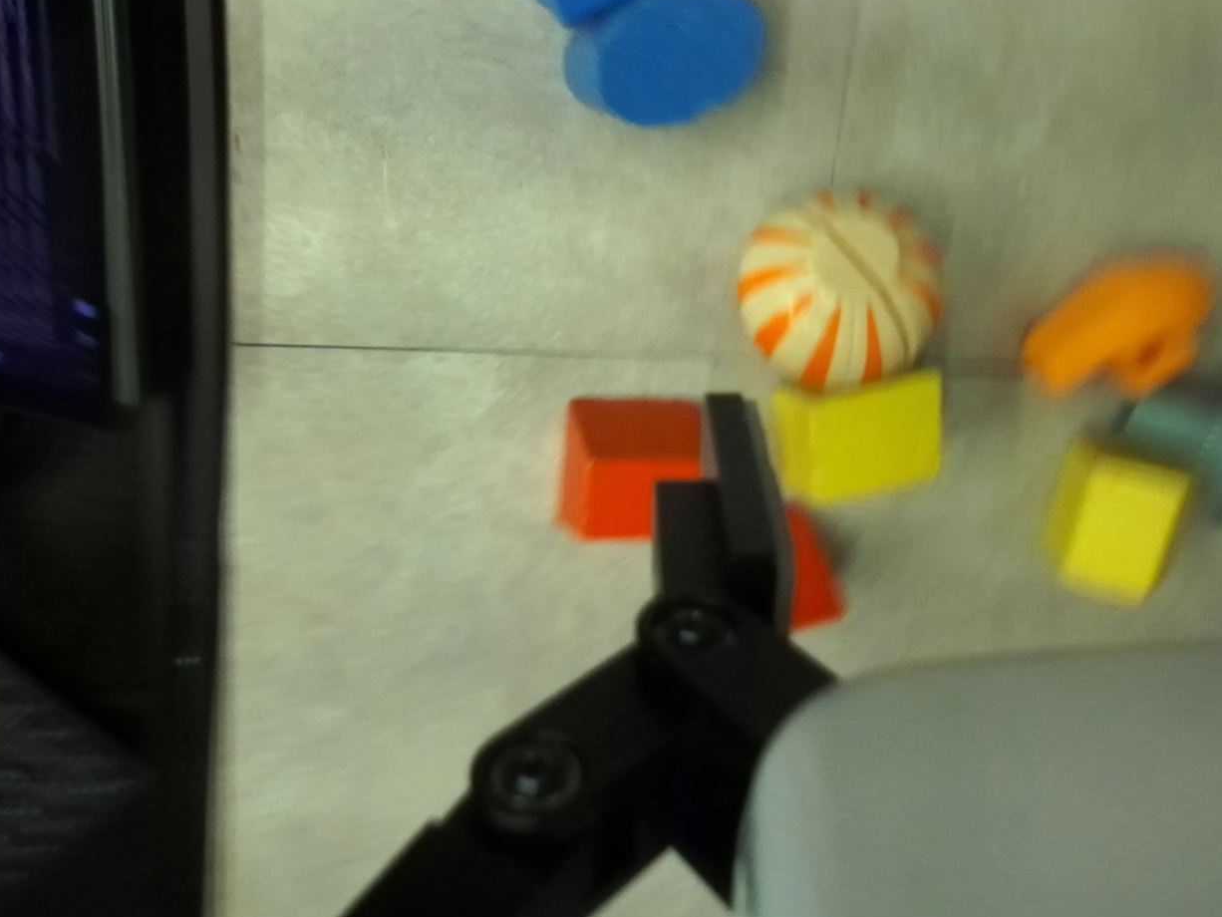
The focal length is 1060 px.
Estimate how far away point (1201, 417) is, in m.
0.346
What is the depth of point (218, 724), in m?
0.326
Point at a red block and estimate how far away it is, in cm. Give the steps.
Location: (633, 437)
Opposite edges: (630, 399), (630, 537)
Apparent size = 537 - 399 = 138 px
Real size: about 4.2 cm
Depth = focal length * real size / apparent size = 1060 * 4.2 / 138 = 32.3 cm
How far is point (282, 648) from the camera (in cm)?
32.2
